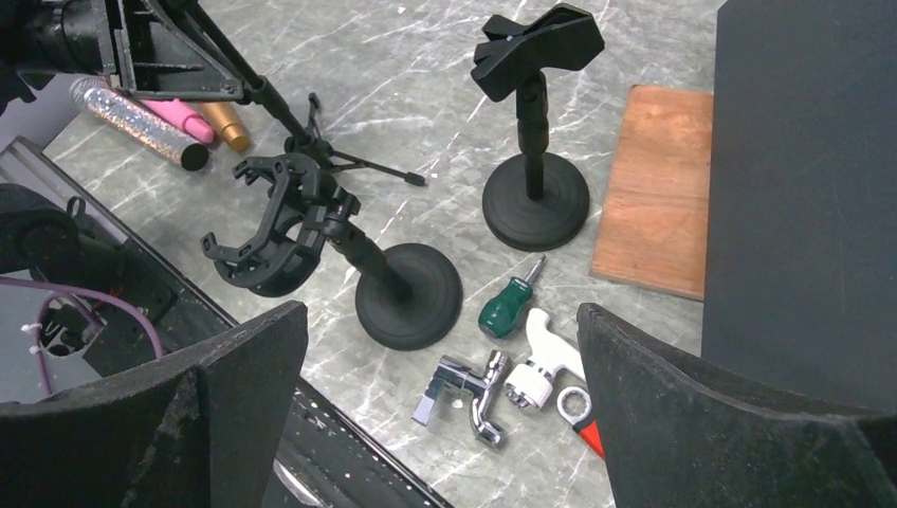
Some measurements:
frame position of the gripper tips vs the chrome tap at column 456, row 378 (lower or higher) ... higher
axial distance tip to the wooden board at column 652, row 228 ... 8.7 in
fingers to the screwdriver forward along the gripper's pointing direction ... 5.5 in
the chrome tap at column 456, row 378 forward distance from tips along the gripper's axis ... 3.9 in
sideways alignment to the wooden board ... 7.6 in right
